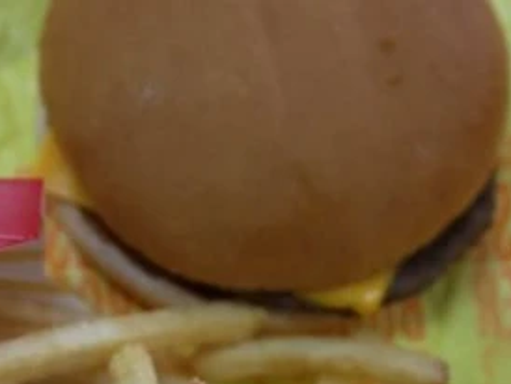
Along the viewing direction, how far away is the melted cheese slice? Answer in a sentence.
The distance between the lens and the melted cheese slice is 45.7 cm.

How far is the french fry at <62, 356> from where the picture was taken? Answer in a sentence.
The range from the camera to the french fry at <62, 356> is 41.6 cm.

